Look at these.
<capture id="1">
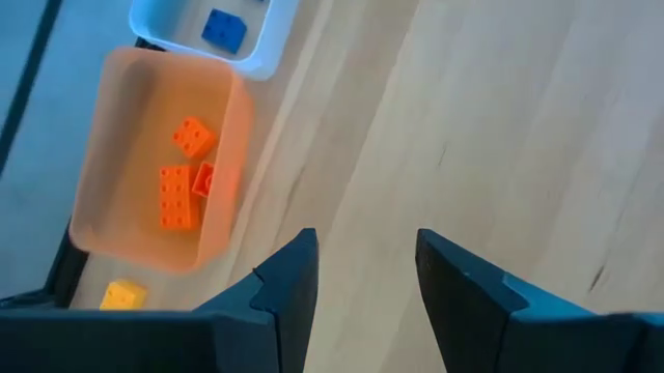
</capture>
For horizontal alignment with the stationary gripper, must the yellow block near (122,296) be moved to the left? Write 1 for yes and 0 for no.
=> 0
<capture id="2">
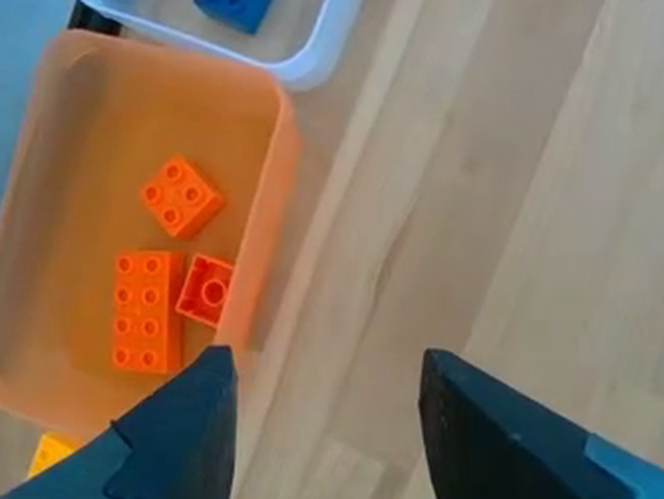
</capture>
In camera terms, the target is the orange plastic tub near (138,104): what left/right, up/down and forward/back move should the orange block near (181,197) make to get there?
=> 2.7 centimeters to the left, 5.4 centimeters up, 1.8 centimeters forward
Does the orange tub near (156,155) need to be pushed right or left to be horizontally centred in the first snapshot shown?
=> Right
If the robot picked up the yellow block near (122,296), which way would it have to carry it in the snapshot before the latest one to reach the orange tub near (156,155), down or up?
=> Up
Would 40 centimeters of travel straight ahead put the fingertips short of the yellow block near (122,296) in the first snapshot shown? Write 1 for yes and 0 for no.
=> 0
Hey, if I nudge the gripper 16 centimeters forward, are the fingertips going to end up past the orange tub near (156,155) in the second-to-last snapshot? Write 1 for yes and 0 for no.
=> 0
